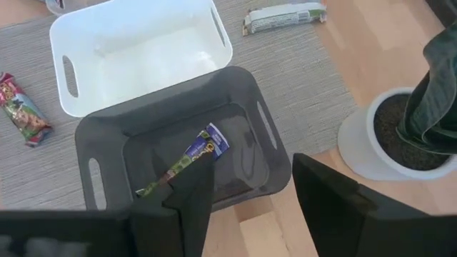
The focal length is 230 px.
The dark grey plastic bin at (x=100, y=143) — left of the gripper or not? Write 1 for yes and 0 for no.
1
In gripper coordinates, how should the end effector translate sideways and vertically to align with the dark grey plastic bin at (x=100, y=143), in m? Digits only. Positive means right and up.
[-0.148, -0.047]
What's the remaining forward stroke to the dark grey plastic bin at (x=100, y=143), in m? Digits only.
0.133
